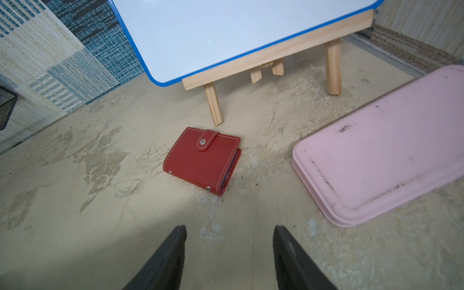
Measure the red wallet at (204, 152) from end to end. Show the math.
True size ≈ 7.9 cm
Edges: (191, 183), (214, 131)
Size in the image = √((214 − 191)² + (183 − 131)²) = 57 px
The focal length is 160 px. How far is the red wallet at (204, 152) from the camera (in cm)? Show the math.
Distance = focal length × true size / size in the image = 160 × 7.9 / 57 = 22.2 cm
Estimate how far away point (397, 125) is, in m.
0.164
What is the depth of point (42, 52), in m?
0.422
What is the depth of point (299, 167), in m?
0.179
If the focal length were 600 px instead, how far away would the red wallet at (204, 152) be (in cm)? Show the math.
Distance = focal length × true size / size in the image = 600 × 7.9 / 57 = 83.2 cm
